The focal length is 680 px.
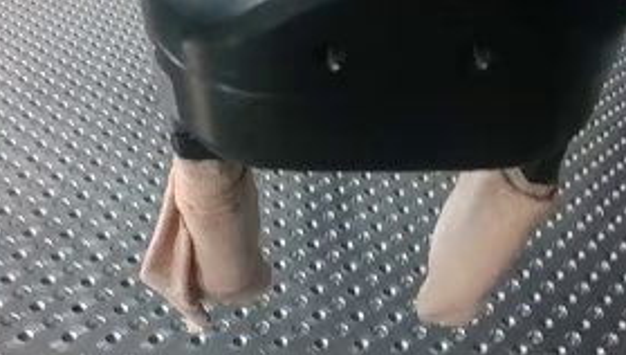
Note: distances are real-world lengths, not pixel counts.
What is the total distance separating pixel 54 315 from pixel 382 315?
163 millimetres

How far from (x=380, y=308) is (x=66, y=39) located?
0.422m

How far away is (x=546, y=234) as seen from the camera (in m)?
0.425

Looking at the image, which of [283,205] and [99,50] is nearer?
[283,205]

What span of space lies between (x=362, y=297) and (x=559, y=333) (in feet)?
0.339

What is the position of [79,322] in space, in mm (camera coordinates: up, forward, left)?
(-70, 327, 113)

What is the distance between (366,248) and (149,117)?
21.0 centimetres

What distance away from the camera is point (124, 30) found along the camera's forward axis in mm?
660

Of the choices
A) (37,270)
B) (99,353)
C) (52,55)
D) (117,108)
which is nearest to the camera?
(99,353)

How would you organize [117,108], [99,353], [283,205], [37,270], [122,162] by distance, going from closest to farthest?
[99,353] < [37,270] < [283,205] < [122,162] < [117,108]

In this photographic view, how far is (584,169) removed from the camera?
19.71 inches

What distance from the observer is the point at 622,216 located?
1.478 ft

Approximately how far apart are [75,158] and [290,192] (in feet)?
0.478

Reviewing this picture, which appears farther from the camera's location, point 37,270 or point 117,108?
point 117,108

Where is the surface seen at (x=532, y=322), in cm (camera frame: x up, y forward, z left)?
(-7.6, 35.5, -11.6)

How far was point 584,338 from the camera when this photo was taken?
13.70 inches

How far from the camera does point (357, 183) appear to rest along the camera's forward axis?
45.7 cm

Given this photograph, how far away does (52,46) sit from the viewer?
2.013 ft

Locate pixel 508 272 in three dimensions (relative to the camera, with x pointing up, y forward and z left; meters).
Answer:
(-0.055, 0.389, -0.112)

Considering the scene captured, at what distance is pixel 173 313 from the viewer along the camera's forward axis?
33.8 centimetres

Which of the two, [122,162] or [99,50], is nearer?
[122,162]

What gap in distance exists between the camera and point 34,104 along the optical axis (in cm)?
51.6

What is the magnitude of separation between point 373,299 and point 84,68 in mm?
350
